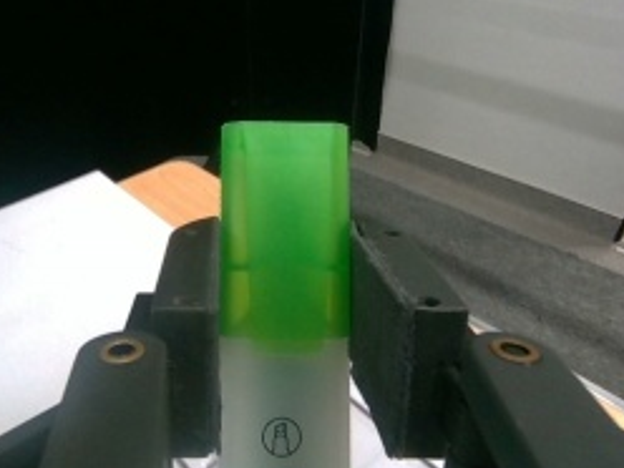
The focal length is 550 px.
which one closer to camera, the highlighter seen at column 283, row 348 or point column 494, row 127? The highlighter seen at column 283, row 348.
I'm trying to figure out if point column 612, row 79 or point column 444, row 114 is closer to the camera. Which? Point column 612, row 79.
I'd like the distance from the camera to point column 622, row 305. Approximately 1.38m.
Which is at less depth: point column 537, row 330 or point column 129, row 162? Point column 129, row 162.
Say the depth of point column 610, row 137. Approximately 1.48m.
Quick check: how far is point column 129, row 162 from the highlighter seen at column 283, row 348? Approximately 1.01m.
